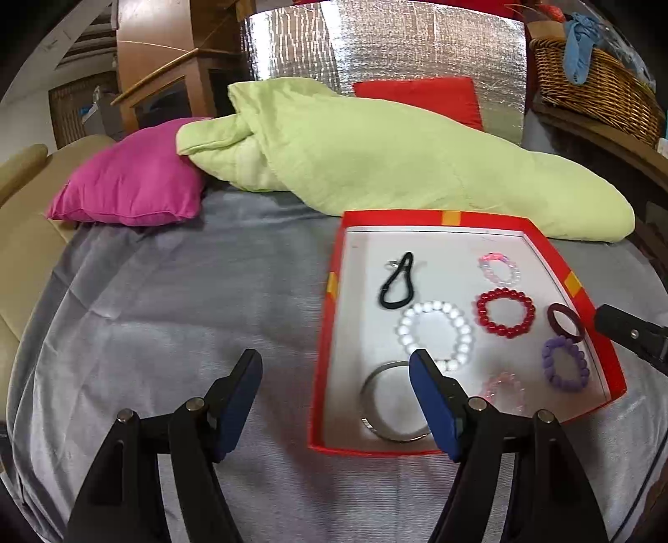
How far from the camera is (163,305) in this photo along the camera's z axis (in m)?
0.266

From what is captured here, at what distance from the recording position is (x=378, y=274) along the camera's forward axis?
26.0 centimetres

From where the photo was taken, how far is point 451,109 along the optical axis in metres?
0.596

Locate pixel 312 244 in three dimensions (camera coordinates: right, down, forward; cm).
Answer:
(-2.7, -5.4, 32.0)

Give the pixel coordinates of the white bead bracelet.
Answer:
(434, 329)

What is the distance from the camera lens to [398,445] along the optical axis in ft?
0.463

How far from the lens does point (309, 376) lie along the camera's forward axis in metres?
0.191

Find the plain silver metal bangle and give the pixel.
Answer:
[390, 402]

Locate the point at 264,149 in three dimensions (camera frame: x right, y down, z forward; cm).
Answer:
(-9.4, -18.8, 30.5)

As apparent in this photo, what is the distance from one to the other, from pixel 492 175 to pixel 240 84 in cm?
43.2

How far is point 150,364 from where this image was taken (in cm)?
20.3

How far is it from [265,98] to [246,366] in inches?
16.08

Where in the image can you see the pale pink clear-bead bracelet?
(503,390)

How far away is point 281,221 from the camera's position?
38.2 cm

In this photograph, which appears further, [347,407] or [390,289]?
[390,289]

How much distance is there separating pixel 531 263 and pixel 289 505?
0.343 m

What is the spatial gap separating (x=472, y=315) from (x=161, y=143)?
0.571 m

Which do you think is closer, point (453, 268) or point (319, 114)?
point (453, 268)

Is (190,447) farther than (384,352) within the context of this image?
No

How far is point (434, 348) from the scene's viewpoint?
0.190 meters
